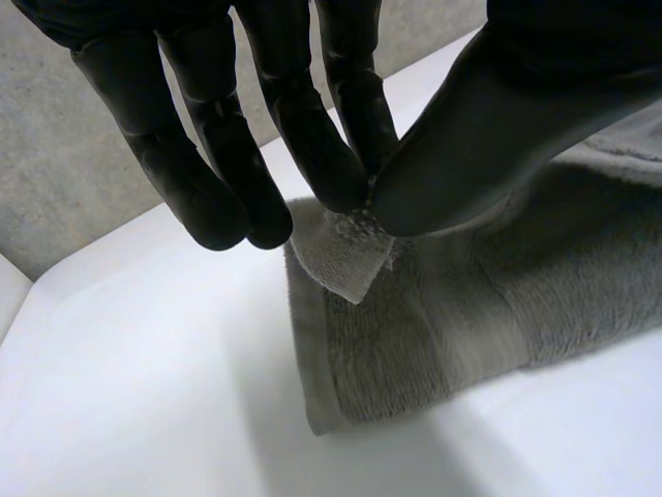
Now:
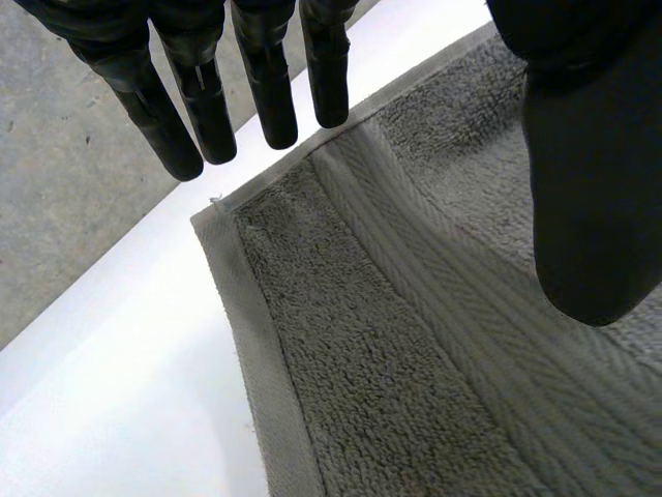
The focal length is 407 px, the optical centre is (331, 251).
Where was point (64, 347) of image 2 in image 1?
[164, 238]
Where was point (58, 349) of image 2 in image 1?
[159, 238]
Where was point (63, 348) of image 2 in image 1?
[163, 238]
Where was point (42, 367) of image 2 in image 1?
[147, 247]
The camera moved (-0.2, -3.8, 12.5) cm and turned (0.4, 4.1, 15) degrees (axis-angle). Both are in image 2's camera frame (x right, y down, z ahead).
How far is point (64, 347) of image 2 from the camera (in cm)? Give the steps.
In image 1: (164, 238)
Lens distortion: small
Without the rotation = (164, 238) rotated by (-0.4, -4.1, -15) degrees = (132, 289)
Parallax in x = 132 - 64 = 68 px
Pixels from centre = 132 - 331 = -199 px
Depth = (focal length * move right - pixels from centre * move ahead) / parallax = (407 * (-0.2) - (-199) * 12.5) / 68 = (-81.4 - (-2487.5)) / 68 = 2406.1 / 68 = 35.4 cm
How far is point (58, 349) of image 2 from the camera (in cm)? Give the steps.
In image 1: (159, 238)
Lens distortion: small
Without the rotation = (159, 238) rotated by (-0.4, -4.1, -15) degrees = (127, 291)
Parallax in x = 127 - 58 = 69 px
Pixels from centre = 127 - 331 = -204 px
Depth = (focal length * move right - pixels from centre * move ahead) / parallax = (407 * (-0.2) - (-204) * 12.5) / 69 = (-81.4 - (-2550)) / 69 = 2468.6 / 69 = 35.8 cm
